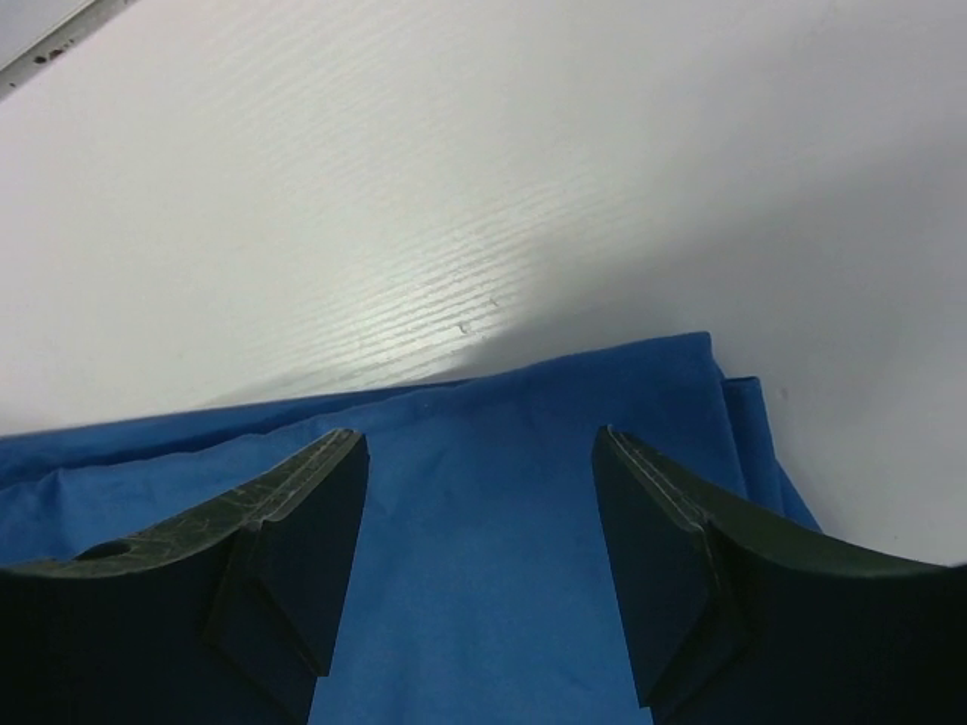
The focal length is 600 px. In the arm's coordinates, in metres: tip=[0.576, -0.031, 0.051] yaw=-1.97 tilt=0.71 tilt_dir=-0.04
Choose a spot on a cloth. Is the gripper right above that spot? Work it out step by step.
Cloth: at (481, 618)
Spot straight below the gripper: (500, 401)
Gap right in the picture ~ -0.006 m
Gap up in the picture ~ -0.076 m
Picture right, in the arm's axes = (cos(yaw), sin(yaw)) = (cos(-1.97), sin(-1.97)) = (-0.389, -0.921)
Picture up, in the arm's axes = (-sin(yaw), cos(yaw)) = (0.921, -0.389)
Move = gap right * picture right + gap up * picture up = -0.006 * (-0.389, -0.921) + (-0.076) * (0.921, -0.389) = (-0.068, 0.035) m
Target = tip + move = (0.576, -0.031) + (-0.068, 0.035) = (0.508, 0.004) m
Length of the move = sqrt((-0.068)**2 + 0.035**2) = 0.076 m
Lined up (within 0.02 m)? 0.076 >= 0.02, so no
